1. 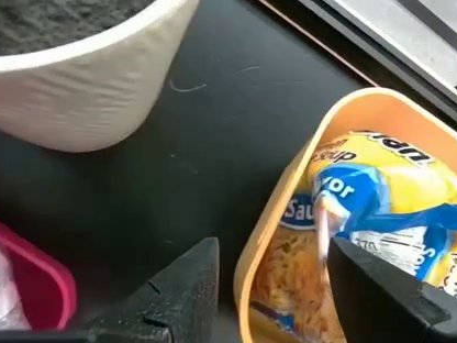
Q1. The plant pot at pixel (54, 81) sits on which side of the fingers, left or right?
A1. left

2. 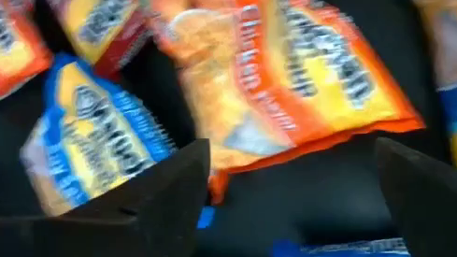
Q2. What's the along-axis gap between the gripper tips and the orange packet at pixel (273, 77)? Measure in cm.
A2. 5.7 centimetres

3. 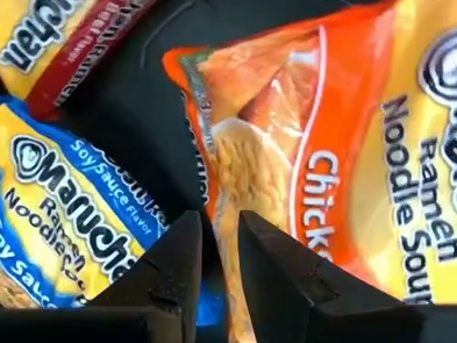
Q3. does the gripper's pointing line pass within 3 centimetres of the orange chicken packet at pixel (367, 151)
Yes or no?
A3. no

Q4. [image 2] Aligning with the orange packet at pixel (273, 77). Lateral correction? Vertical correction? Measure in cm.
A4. 0.9 centimetres to the left and 1.3 centimetres up

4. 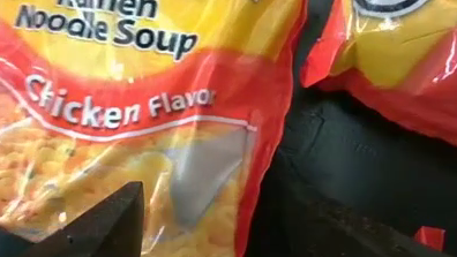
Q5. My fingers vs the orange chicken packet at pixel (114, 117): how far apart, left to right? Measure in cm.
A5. 3.1 centimetres to the left

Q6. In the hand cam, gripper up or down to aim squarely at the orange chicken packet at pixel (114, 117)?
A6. up

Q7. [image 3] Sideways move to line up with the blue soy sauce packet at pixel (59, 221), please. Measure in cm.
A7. 6.7 centimetres to the left

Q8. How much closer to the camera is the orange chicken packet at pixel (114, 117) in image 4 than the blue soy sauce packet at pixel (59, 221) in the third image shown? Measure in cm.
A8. 4.5 centimetres

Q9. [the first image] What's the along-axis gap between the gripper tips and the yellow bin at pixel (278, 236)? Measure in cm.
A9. 4.9 centimetres

